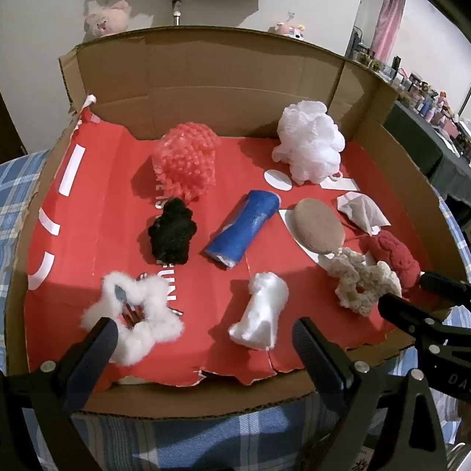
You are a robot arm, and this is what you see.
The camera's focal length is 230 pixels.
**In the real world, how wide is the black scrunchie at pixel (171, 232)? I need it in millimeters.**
28 millimeters

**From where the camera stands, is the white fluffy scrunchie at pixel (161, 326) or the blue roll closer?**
Looks like the white fluffy scrunchie.

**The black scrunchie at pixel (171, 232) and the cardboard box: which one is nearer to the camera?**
The black scrunchie is the nearer one.

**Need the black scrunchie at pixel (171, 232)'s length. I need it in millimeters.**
It's about 46 millimeters long.

